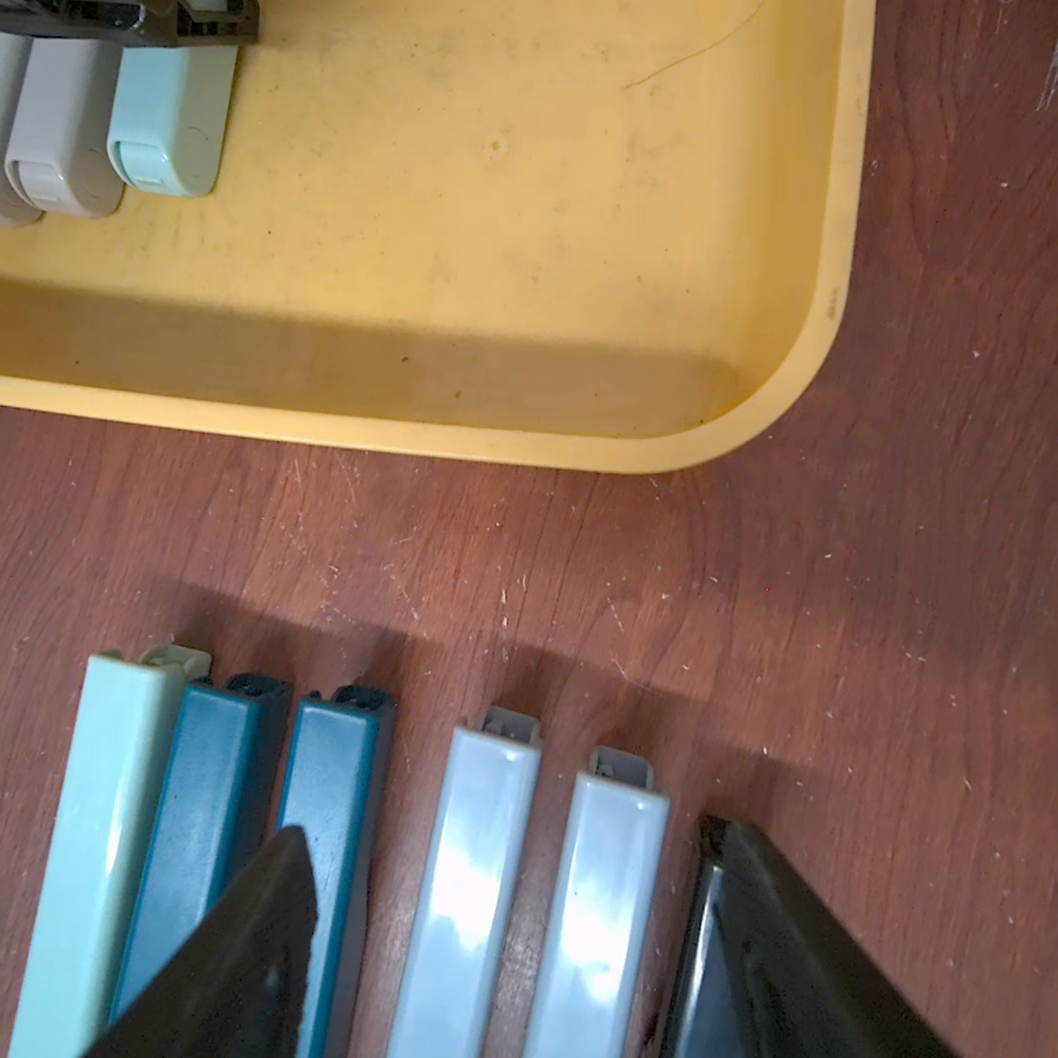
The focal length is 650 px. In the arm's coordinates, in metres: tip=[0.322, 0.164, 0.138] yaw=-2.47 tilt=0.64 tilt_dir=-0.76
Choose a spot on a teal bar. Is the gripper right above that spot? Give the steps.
Teal bar: at (125, 708)
Spot straight below the gripper: (571, 725)
Gap right in the picture ≈ -0.140 m
Gap up in the picture ≈ 0.007 m
Picture right, in the arm's axes = (cos(yaw), sin(yaw)) = (cos(-2.47), sin(-2.47)) = (-0.783, -0.622)
Picture up, in the arm's axes = (-sin(yaw), cos(yaw)) = (0.622, -0.783)
Move = gap right × picture right + gap up × picture up = -0.140 × (-0.783, -0.622) + 0.007 × (0.622, -0.783) = (0.114, 0.082) m
New position = tip + move = (0.322, 0.164) + (0.114, 0.082) = (0.436, 0.246) m
Length of the move = √(0.114² + 0.082²) = 0.140 m
Lined up (within 0.02 m)? 0.140 ≥ 0.02, so no
